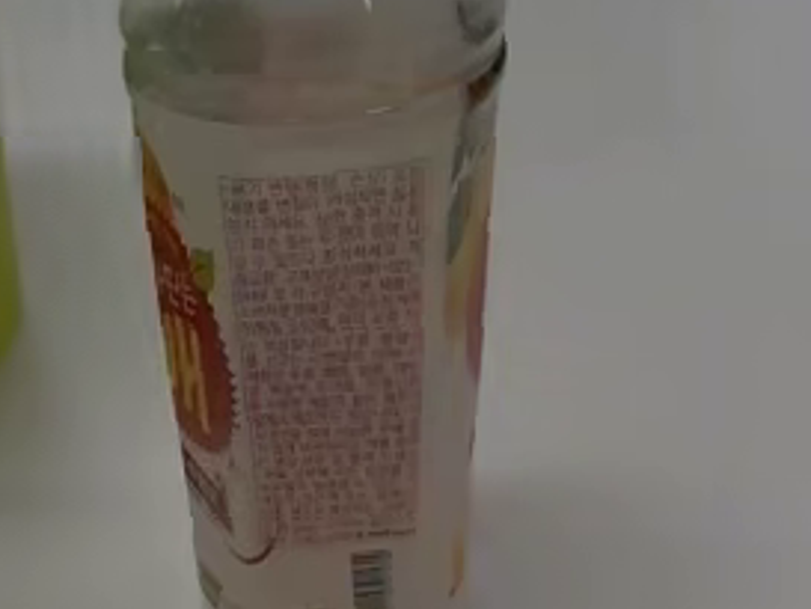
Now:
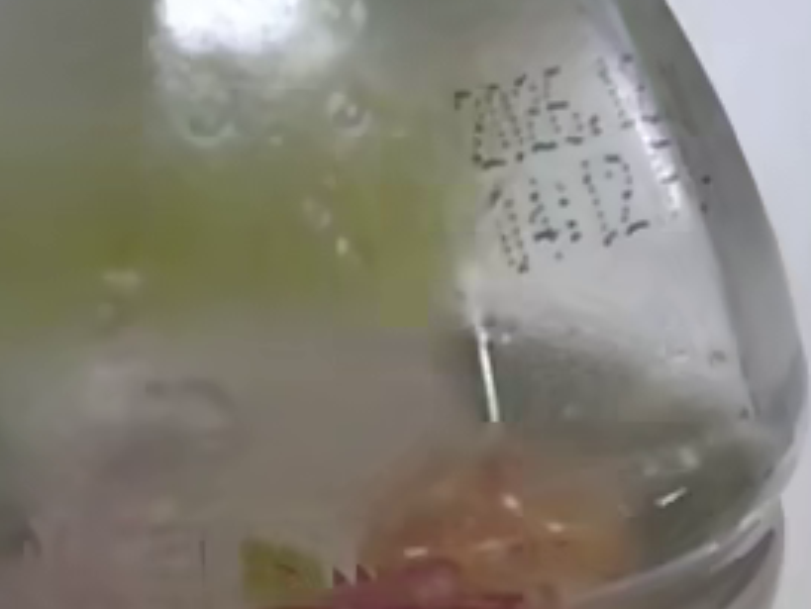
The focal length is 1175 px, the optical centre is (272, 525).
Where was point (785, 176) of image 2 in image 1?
out of view
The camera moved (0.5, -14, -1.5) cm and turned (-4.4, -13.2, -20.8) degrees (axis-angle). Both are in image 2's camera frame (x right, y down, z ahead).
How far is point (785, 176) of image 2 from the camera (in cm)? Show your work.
In image 1: out of view, so can't triangulate
Estimated depth ≈ 60.8 cm
